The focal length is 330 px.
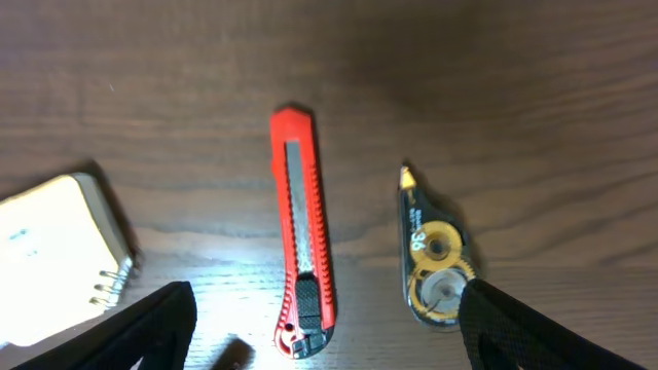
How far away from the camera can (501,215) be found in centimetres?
19.8

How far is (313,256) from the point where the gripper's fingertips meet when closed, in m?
0.105

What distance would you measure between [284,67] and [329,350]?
0.174 m

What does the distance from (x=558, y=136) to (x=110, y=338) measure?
0.226 metres

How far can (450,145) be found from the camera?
19.4 cm

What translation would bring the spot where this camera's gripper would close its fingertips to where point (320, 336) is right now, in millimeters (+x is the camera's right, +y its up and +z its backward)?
(-3, -58, -108)

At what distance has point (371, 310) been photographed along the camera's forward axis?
8.07 inches

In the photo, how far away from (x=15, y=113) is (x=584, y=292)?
1.175 feet

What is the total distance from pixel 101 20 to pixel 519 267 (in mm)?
286

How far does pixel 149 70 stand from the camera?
7.56 inches

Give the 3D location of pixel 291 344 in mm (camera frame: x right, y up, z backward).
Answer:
(-21, -99, -203)

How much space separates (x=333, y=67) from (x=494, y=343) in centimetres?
15.9

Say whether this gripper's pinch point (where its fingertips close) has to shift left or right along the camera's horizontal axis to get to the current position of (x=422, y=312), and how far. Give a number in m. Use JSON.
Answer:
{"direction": "right", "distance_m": 0.056}

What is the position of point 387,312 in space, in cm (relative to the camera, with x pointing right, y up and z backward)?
(3.8, -8.0, -20.5)

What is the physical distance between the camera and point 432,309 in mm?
194

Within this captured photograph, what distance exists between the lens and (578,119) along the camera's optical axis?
191mm

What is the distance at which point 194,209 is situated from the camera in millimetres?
200

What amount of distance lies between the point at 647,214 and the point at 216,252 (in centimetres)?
25.8

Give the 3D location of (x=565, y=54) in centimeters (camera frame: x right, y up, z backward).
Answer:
(13.6, 7.3, -18.8)

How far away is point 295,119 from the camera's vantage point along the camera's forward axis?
0.191 m

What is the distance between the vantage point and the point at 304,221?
19.9cm

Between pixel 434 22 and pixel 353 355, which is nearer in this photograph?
pixel 434 22

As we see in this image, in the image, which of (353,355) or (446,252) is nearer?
(446,252)

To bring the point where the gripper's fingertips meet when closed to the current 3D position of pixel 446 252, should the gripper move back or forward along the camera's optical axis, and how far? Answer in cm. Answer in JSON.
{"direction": "forward", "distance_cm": 9.2}
